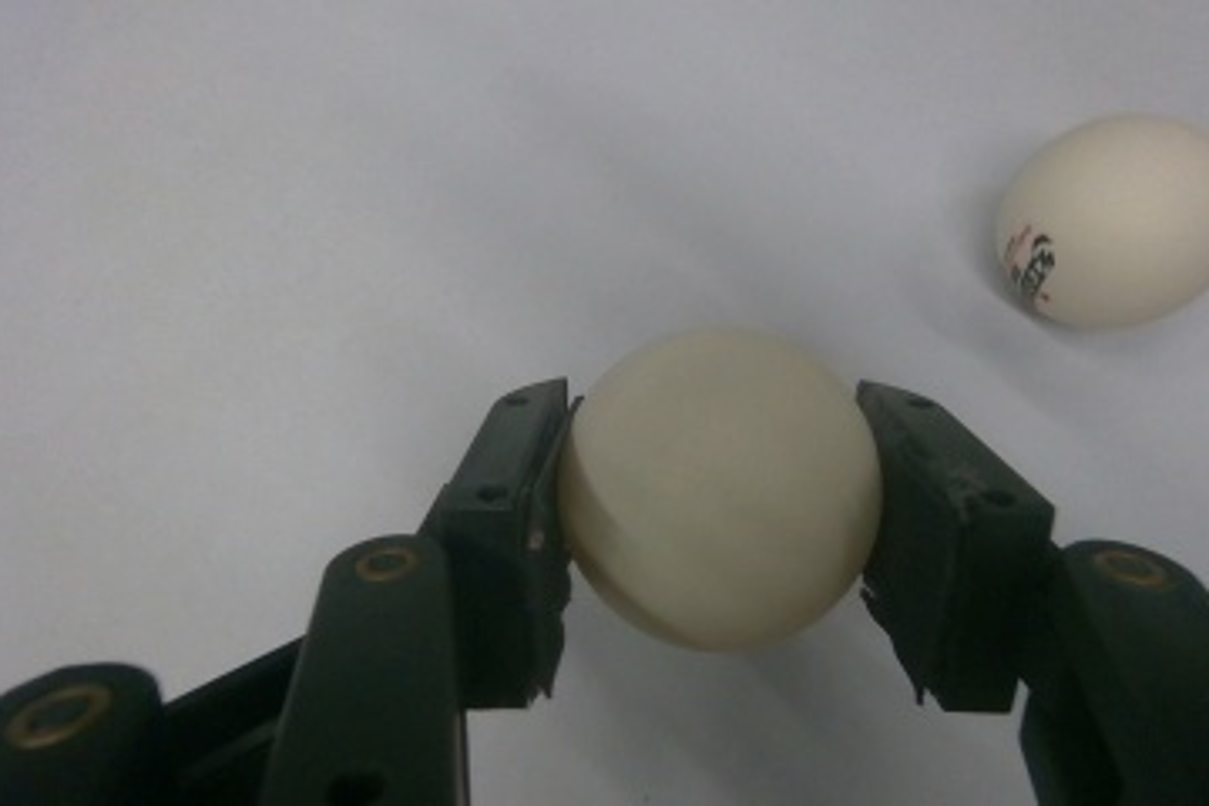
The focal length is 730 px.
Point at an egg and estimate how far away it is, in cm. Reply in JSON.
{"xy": [717, 485], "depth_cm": 8.1}
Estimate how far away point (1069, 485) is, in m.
0.155
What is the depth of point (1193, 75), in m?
0.184
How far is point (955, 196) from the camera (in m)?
0.173
